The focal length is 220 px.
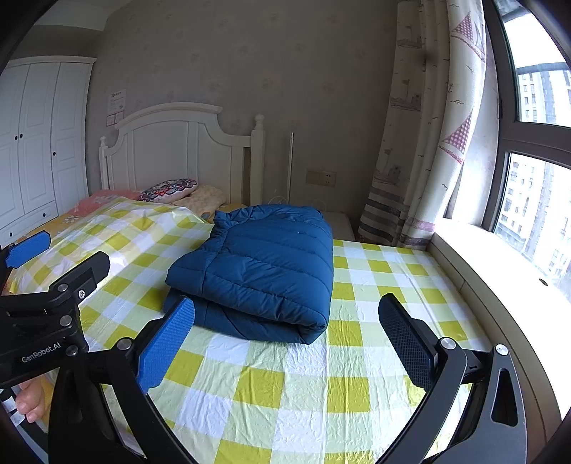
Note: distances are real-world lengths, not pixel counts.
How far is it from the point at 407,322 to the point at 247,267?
263 millimetres

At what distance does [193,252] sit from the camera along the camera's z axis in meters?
0.343

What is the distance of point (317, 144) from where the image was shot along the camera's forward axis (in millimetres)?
1226

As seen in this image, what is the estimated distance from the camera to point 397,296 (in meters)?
0.424

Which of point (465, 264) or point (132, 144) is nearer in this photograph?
point (465, 264)

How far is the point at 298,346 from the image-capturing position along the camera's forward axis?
30.8 centimetres

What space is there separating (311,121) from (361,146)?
33.3cm

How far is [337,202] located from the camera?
135.0cm

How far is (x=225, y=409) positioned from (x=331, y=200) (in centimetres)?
127.8

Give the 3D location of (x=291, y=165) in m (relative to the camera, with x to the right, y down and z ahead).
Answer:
(0.024, -0.439, 1.296)

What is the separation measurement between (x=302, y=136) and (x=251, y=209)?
899 mm

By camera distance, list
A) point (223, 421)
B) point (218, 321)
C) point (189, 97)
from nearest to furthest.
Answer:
point (223, 421)
point (218, 321)
point (189, 97)

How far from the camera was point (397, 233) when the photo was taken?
835mm

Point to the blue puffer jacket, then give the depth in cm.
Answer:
[261, 271], 31.5 cm

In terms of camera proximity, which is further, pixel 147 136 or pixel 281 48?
pixel 147 136

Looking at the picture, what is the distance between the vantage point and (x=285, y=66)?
3.473 ft

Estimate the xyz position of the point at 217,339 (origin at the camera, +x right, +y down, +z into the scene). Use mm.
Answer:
(-109, 157, 306)

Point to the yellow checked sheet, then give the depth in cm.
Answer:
(286, 400), 22.5 cm

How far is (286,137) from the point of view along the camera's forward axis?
1235mm
